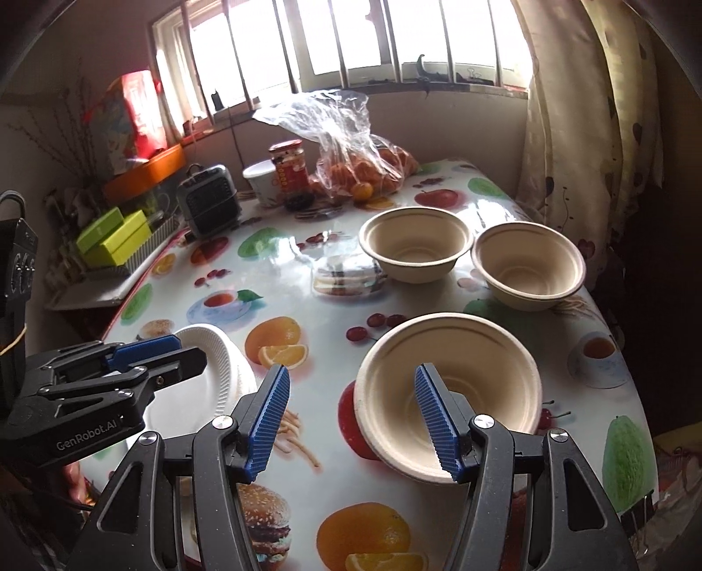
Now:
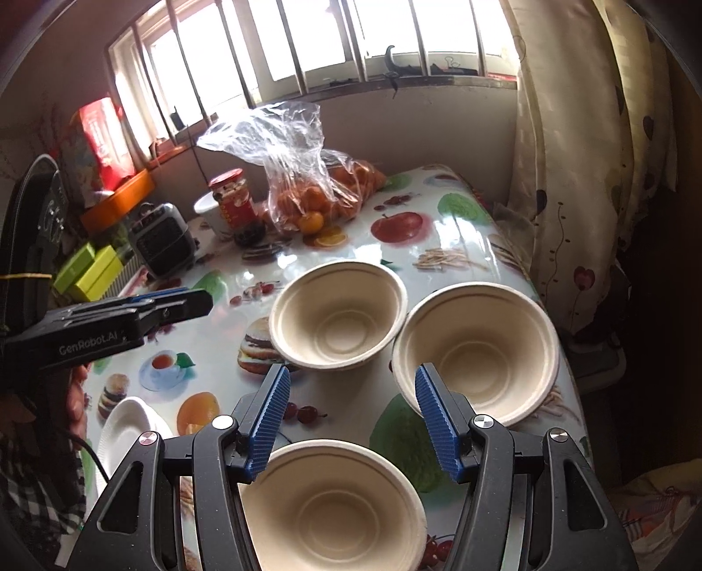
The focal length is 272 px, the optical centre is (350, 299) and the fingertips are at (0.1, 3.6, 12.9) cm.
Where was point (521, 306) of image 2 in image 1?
[552, 236]
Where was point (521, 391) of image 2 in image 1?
[560, 291]
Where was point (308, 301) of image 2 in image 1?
[385, 236]
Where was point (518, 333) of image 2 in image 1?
[551, 256]
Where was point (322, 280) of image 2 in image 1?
[396, 220]
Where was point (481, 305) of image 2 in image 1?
[521, 238]
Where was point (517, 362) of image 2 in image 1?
[552, 277]
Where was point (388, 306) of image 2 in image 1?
[451, 241]
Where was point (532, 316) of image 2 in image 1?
[562, 243]
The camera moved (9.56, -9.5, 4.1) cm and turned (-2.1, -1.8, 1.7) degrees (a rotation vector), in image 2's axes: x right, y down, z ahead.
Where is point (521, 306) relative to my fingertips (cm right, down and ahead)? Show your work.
Match in image 1: (552, 236)
Lens distortion: too large to triangulate
Depth by eye: about 19.6 cm
Right of the camera: about 14.4 cm
Down from the camera: about 0.5 cm
From the fingertips = (right, down, depth) - fingertips = (14.4, 0.5, 19.6) - (0.1, 3.6, 12.9) = (14.3, -3.1, 6.7) cm
Would closing now pinch that exact spot? no
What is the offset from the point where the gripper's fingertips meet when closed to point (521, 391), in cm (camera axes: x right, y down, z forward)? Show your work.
Match in image 1: (560, 291)
Lens distortion: too large to triangulate
Depth by eye: about 17.0 cm
Right of the camera: about 13.2 cm
Down from the camera: about 7.0 cm
From the fingertips = (right, down, depth) - fingertips = (13.2, 7.0, 17.0) - (0.1, 3.6, 12.9) = (13.1, 3.4, 4.1) cm
Would closing now pinch that exact spot? no
